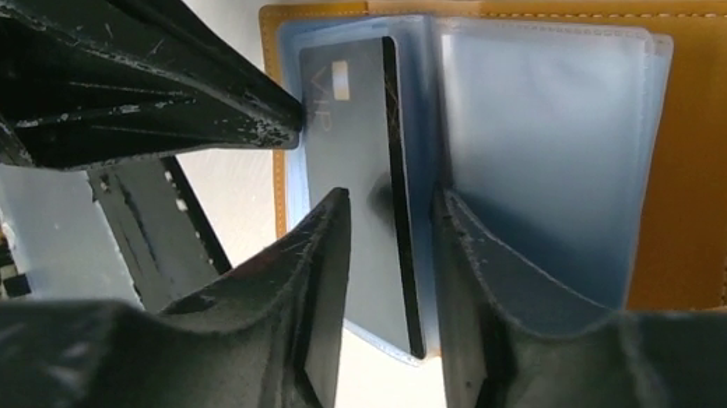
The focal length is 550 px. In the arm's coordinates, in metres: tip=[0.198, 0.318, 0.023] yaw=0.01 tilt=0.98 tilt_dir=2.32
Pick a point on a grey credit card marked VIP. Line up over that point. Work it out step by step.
Grey credit card marked VIP: at (347, 78)
Where the gripper would land: (391, 199)
Gap right in the picture: about -0.017 m
Gap up in the picture: about 0.031 m
Picture right, in the arm's axes = (cos(yaw), sin(yaw)) = (cos(0.01), sin(0.01)) = (1.000, 0.010)
Picture up, in the arm's axes = (-sin(yaw), cos(yaw)) = (-0.010, 1.000)
Move = gap right * picture right + gap up * picture up = -0.017 * (1.000, 0.010) + 0.031 * (-0.010, 1.000) = (-0.017, 0.031) m
New position = tip + move = (0.198, 0.318) + (-0.017, 0.031) = (0.181, 0.349) m
Length of the move = sqrt((-0.017)^2 + 0.031^2) = 0.035 m
Lined up to begin with (within 0.02 m)? 0.035 >= 0.02, so no
